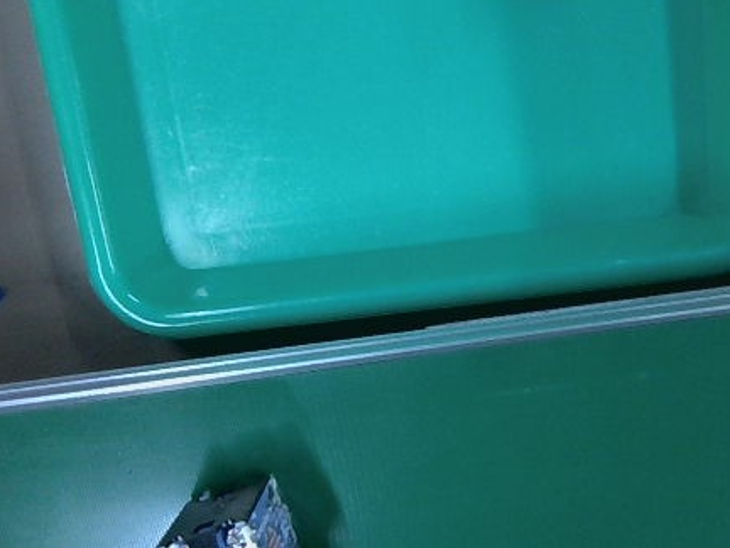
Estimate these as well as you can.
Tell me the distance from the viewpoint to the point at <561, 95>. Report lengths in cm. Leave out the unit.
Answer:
28.7
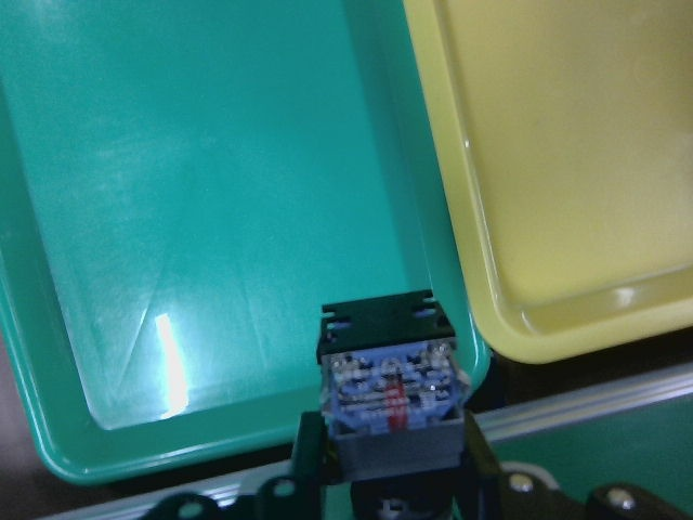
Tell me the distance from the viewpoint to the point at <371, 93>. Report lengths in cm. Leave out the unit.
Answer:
27.5
